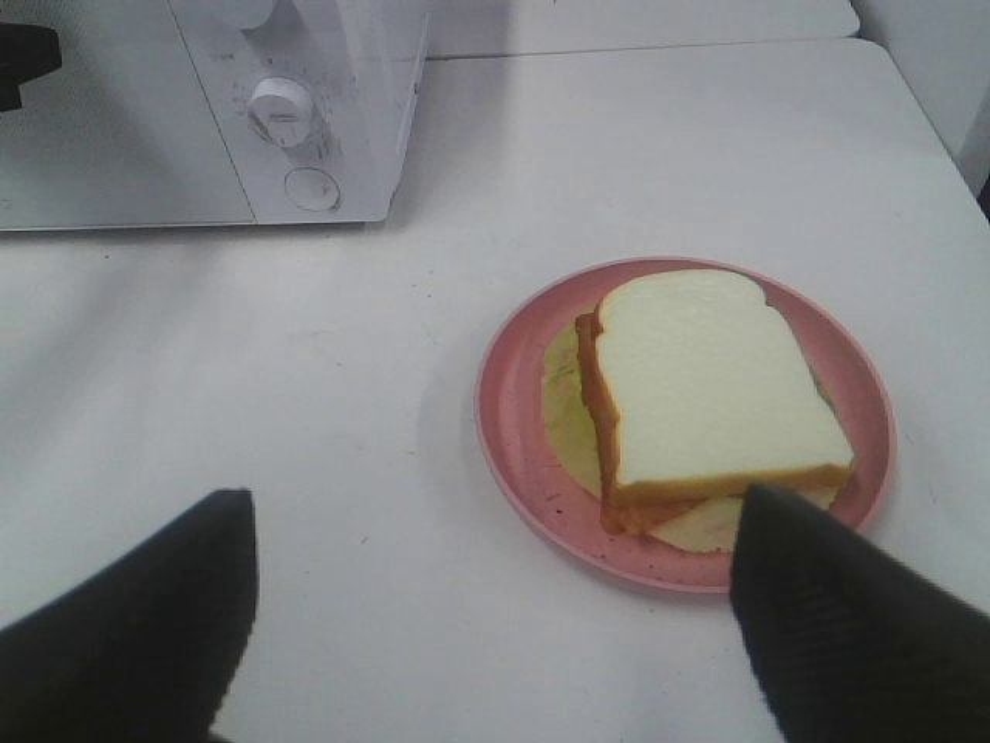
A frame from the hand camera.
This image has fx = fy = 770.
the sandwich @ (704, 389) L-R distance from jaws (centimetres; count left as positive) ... -10.6
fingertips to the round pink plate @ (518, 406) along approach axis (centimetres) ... 28.7
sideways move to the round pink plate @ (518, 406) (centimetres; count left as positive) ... -1.9
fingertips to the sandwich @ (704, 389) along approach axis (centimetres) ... 23.8
